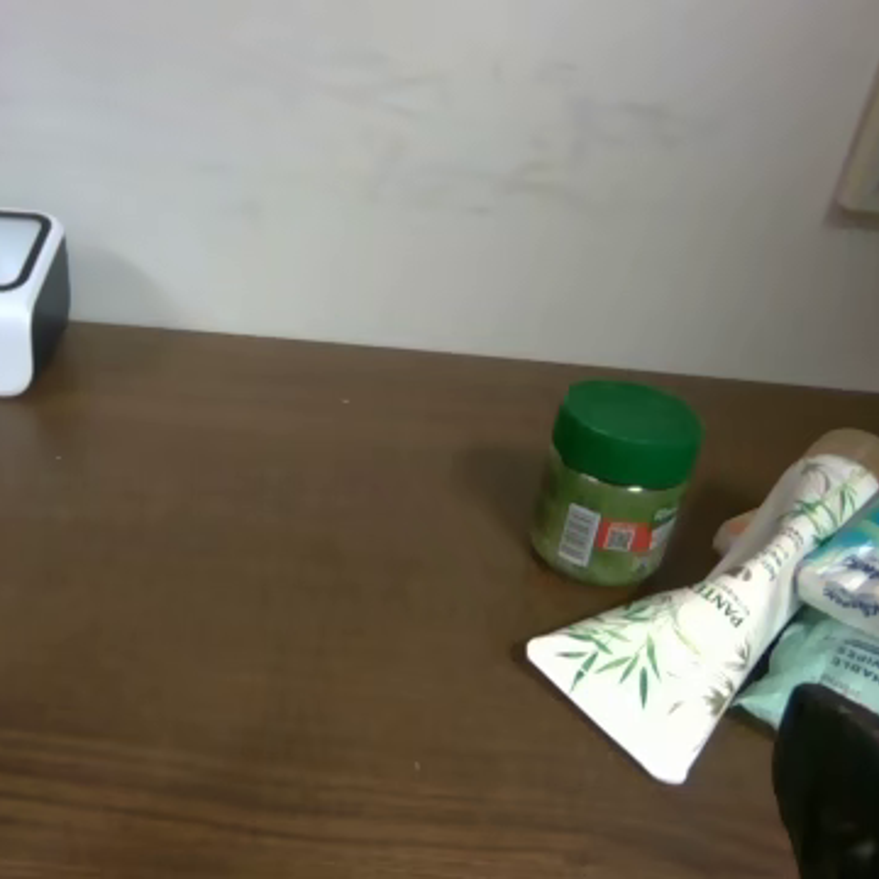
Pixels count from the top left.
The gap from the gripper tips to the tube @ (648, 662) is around 0.250 meters.
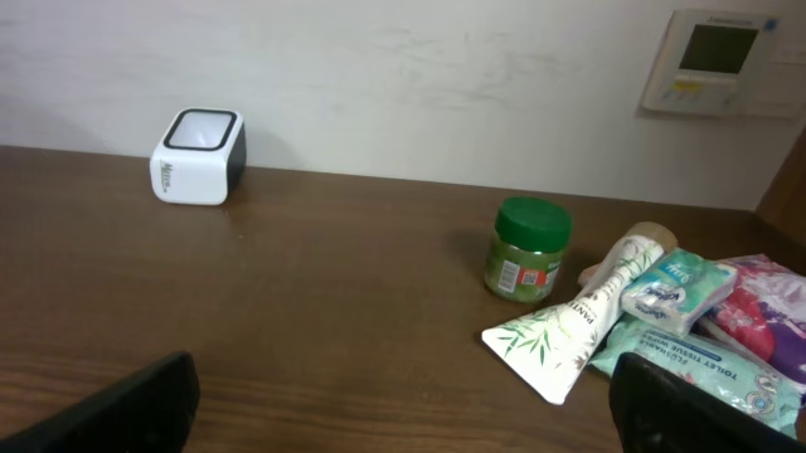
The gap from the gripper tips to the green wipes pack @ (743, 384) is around 0.308 meters.
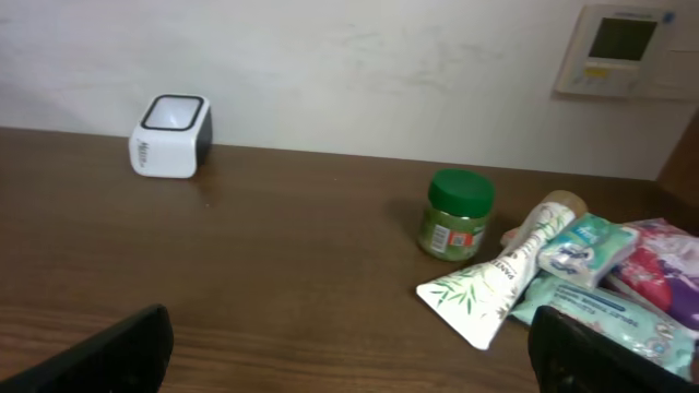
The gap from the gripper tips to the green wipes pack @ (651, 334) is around 0.307 meters.
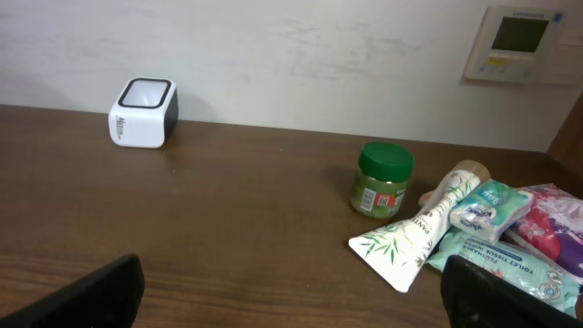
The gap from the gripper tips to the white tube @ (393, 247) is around 0.250 meters.
